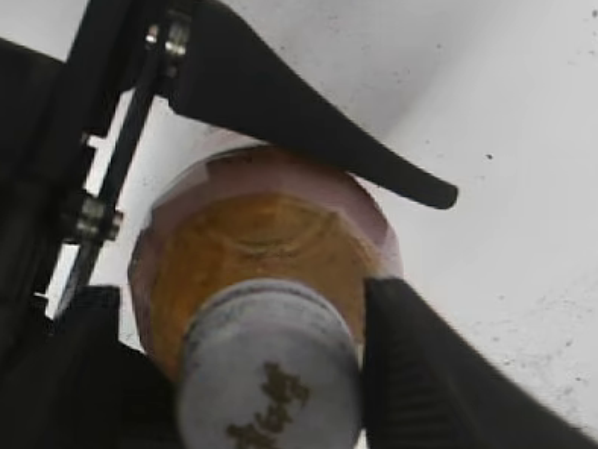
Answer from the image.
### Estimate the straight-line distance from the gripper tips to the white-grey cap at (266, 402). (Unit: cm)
It's 1.3 centimetres.

